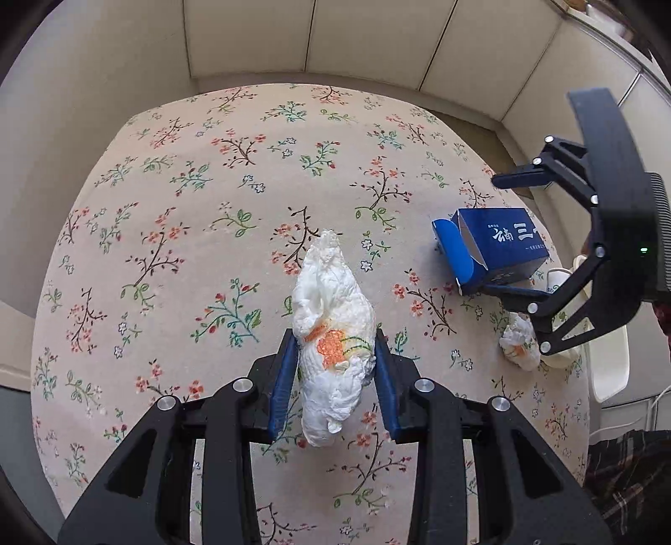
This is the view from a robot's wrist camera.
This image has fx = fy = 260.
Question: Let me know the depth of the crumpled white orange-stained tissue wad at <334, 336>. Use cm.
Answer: 10.0 centimetres

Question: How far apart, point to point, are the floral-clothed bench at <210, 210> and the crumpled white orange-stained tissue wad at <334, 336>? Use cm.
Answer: 14.9 centimetres

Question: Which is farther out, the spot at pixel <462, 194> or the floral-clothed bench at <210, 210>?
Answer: the spot at pixel <462, 194>

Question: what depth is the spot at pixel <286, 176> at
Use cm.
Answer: 20.5 centimetres

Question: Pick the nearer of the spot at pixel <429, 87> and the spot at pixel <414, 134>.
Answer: the spot at pixel <414, 134>

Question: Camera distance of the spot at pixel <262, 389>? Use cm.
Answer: 7.5 centimetres

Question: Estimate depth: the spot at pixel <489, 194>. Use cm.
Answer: 25.6 centimetres

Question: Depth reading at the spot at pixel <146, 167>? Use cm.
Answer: 19.2 centimetres

